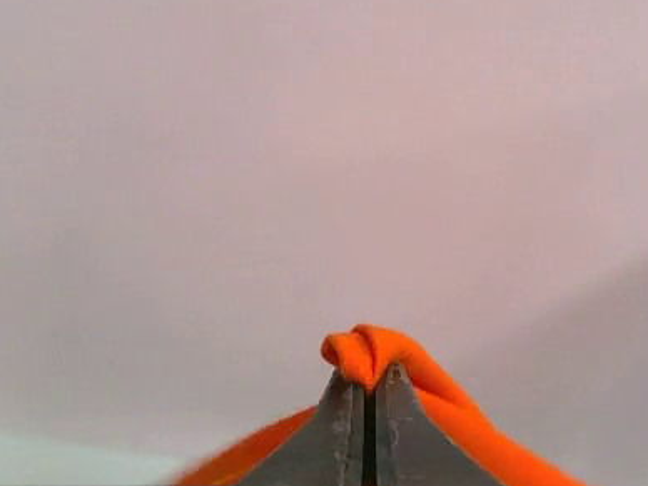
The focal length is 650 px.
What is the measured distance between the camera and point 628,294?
76.1 centimetres

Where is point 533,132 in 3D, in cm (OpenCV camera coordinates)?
(20.3, -10.7, 63.0)

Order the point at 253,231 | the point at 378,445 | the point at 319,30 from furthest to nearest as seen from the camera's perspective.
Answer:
the point at 253,231 → the point at 319,30 → the point at 378,445

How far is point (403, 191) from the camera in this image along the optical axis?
0.657m

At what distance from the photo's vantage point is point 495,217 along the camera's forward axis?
0.684m

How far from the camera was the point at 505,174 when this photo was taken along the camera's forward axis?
65.6 centimetres

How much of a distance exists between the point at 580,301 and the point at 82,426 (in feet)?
1.988

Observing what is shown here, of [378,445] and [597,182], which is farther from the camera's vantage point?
[597,182]

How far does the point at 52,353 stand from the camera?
715mm

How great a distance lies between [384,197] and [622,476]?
2.121 feet

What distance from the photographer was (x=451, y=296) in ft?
2.407

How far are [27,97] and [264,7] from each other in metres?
0.212

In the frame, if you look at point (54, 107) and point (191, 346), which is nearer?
point (54, 107)

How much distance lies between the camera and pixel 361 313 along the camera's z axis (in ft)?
2.404

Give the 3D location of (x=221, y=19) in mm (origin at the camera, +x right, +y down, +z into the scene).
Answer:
(-82, -180, 552)

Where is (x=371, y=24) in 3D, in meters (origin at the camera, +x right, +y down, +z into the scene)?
(0.040, -0.182, 0.560)

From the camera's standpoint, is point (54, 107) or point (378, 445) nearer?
point (378, 445)

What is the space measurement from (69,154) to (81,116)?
38 mm

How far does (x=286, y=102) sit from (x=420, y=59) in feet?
0.404

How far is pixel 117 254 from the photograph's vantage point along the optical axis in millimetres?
663

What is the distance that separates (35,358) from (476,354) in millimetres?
500

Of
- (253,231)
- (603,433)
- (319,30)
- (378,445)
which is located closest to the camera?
(378,445)

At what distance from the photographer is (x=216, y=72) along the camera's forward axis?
22.73 inches
